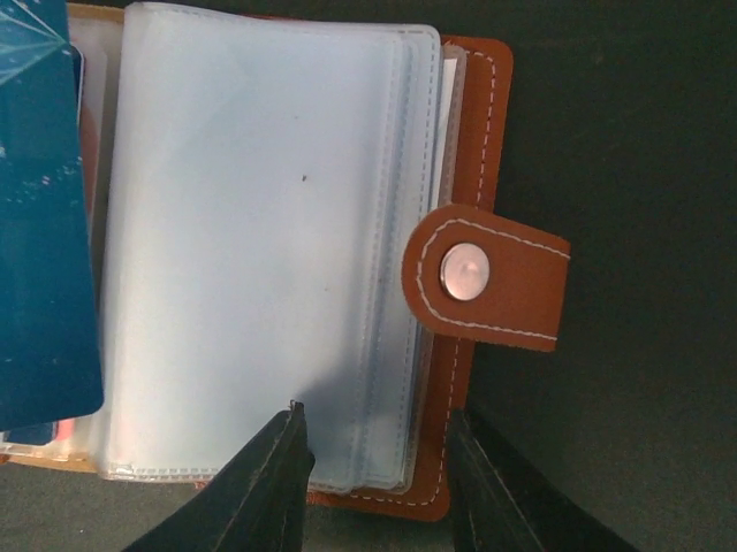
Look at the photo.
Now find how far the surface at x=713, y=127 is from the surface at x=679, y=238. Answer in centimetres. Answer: approx. 2.5 centimetres
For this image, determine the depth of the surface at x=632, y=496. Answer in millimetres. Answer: approx. 100 millimetres
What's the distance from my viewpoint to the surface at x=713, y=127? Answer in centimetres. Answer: approx. 9.6 centimetres
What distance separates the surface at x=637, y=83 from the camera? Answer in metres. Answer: approx. 0.096 metres
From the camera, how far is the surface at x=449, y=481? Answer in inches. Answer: approx. 3.8 inches
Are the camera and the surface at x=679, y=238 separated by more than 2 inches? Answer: yep
